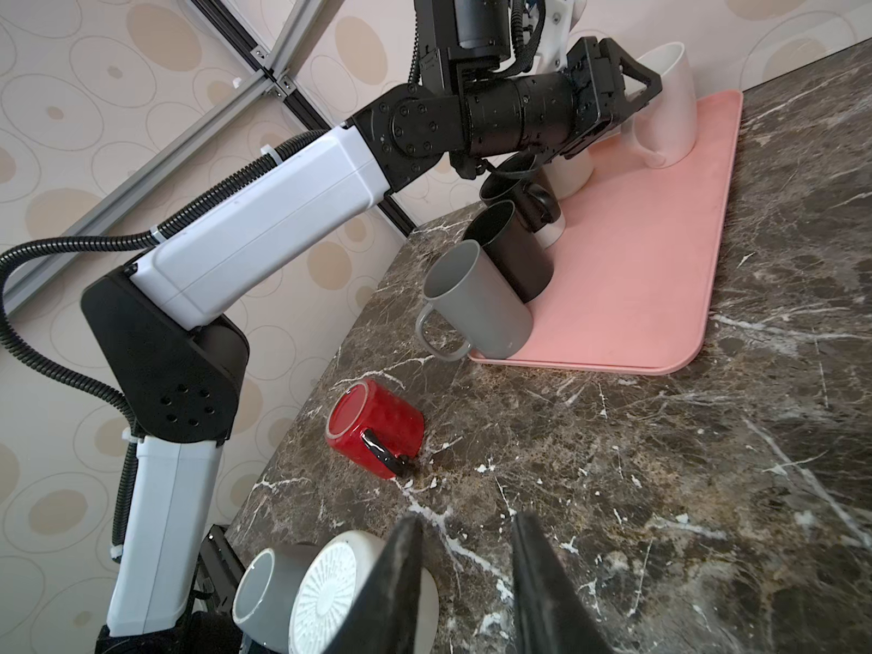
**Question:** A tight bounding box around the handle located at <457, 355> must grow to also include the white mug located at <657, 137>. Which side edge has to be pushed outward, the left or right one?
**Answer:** right

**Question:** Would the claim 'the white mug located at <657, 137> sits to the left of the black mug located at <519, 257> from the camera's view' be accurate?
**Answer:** no

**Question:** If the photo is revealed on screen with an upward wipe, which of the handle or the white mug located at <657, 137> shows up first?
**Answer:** the handle

